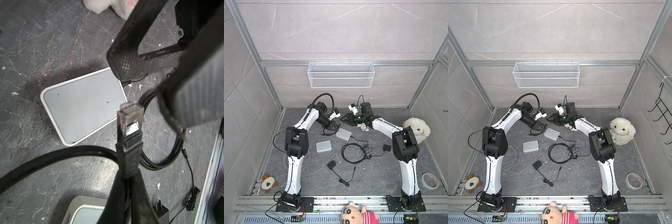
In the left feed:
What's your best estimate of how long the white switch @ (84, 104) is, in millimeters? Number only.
104
